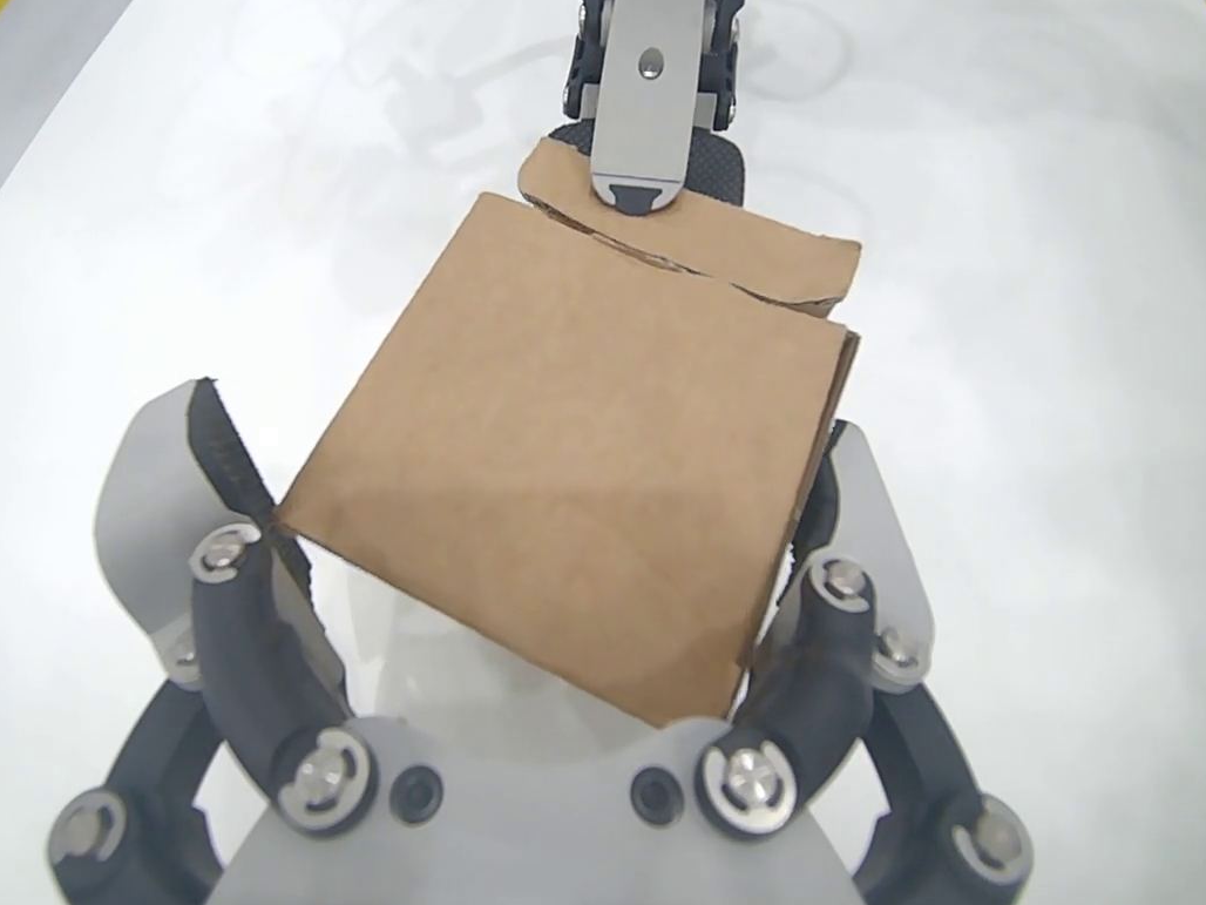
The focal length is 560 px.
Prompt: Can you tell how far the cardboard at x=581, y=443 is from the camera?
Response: About 0.101m.

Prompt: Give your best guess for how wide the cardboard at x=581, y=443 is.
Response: About 0.083m.

